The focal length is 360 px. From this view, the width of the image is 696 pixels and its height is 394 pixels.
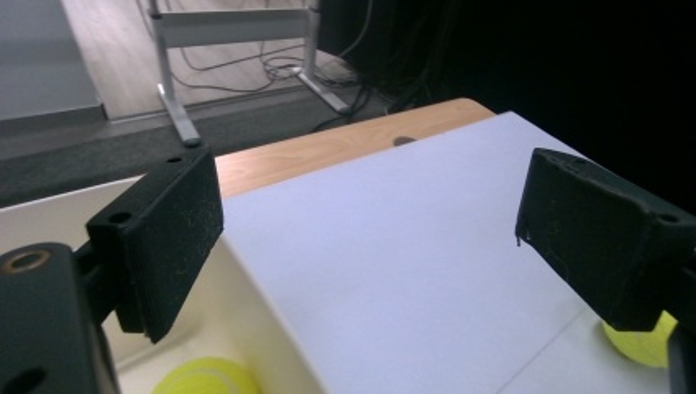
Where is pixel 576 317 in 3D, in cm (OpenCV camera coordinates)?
(22.7, 11.9, 34.9)

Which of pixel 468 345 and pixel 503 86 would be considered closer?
pixel 468 345

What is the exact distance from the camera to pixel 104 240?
6.2 centimetres

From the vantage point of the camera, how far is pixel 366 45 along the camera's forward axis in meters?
1.96

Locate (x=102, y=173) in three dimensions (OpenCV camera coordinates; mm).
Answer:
(-931, -91, 1341)

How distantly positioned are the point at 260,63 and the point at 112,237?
7.979ft

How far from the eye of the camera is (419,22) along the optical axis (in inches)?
65.39

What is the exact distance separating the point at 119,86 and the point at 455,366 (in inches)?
82.68

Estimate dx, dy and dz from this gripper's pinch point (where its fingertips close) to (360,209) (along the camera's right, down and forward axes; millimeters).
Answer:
(10, 18, 301)

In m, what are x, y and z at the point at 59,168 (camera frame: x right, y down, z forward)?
(-1.081, -0.109, 1.325)

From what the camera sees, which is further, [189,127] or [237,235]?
[189,127]

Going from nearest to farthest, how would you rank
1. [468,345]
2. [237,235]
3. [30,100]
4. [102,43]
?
[468,345] < [237,235] < [30,100] < [102,43]

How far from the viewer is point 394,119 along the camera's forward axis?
63.3 cm

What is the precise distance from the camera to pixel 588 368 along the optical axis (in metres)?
0.31

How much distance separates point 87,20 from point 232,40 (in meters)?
1.40

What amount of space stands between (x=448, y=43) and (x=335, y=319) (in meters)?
1.56

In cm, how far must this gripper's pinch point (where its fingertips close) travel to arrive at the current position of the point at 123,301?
6.7

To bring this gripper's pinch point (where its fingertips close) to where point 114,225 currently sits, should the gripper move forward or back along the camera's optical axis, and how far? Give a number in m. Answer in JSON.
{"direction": "back", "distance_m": 0.046}

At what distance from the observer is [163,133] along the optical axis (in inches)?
62.30

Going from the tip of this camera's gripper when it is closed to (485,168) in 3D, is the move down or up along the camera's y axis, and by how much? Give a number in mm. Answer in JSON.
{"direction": "up", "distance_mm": 38}

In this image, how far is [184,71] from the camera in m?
2.03

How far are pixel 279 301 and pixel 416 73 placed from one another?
5.693ft

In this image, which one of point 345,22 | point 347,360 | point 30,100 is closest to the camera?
point 347,360

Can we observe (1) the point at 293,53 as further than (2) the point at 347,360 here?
Yes

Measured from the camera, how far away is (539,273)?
15.13 inches

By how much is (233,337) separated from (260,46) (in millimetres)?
2567

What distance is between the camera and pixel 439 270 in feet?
1.19
